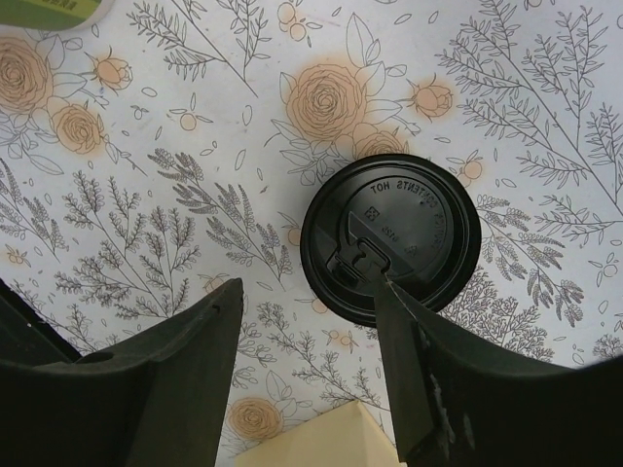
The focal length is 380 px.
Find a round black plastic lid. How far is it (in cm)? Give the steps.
Position in the image: (392, 216)
Edge pixels: (302, 258), (477, 216)
Size in the image = √((477 − 302)² + (258 − 216)²) = 180 px
True size ≈ 9.2 cm
Distance from the camera = focal length × true size ÷ size in the image = 380 × 9.2 ÷ 180 = 19.4 cm
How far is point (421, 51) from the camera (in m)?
0.195
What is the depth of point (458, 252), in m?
0.204
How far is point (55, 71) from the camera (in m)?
0.207
